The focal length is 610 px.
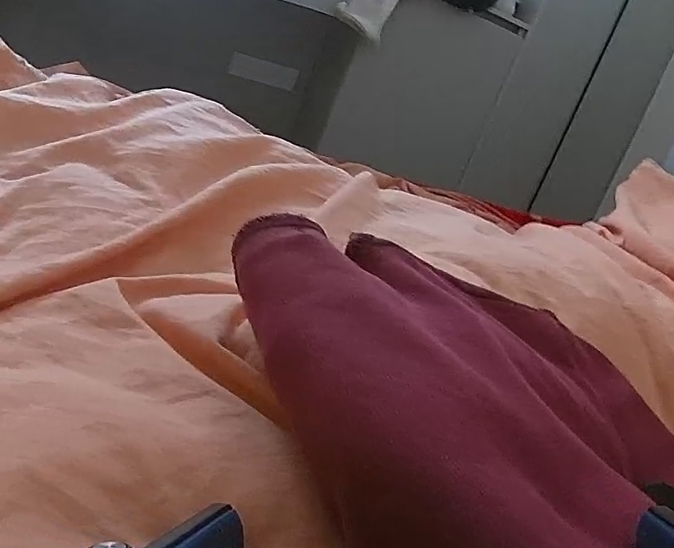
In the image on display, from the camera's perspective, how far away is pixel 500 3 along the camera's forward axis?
1674mm

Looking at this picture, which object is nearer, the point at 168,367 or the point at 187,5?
the point at 168,367

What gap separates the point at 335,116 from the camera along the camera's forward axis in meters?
1.70

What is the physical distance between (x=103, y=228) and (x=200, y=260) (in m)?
0.06

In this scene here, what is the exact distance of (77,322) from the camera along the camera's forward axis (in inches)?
9.27

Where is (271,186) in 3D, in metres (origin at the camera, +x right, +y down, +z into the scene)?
(-0.052, -0.069, 0.478)

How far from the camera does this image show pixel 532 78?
1744 millimetres

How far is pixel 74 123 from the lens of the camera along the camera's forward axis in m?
0.47

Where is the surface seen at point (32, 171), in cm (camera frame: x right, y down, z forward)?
(-21.4, -7.7, 38.7)

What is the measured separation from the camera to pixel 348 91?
1670 mm

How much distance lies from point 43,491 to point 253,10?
2074 mm

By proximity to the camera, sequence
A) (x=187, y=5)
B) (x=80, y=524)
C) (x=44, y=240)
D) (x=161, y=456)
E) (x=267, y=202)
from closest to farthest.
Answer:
(x=80, y=524)
(x=161, y=456)
(x=44, y=240)
(x=267, y=202)
(x=187, y=5)

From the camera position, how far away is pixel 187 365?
226mm

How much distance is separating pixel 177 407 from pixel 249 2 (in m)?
2.02

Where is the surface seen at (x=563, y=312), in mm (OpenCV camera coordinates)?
(151, 24, 390)

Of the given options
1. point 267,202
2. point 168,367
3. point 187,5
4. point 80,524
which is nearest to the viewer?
point 80,524

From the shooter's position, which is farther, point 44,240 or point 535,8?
point 535,8

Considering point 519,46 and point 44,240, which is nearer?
point 44,240

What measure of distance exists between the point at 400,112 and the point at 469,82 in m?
0.23

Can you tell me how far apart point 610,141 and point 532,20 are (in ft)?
1.66

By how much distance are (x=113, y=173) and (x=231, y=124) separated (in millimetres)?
242

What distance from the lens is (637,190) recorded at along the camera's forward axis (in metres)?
0.87

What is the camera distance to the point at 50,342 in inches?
8.58
